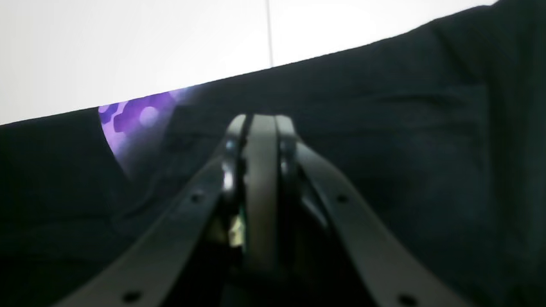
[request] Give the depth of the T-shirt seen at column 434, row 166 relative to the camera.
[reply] 174 millimetres
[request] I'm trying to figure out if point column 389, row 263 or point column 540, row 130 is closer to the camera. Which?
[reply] point column 389, row 263
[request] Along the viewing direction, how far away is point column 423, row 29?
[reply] 187 millimetres
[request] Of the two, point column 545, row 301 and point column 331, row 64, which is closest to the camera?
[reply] point column 545, row 301
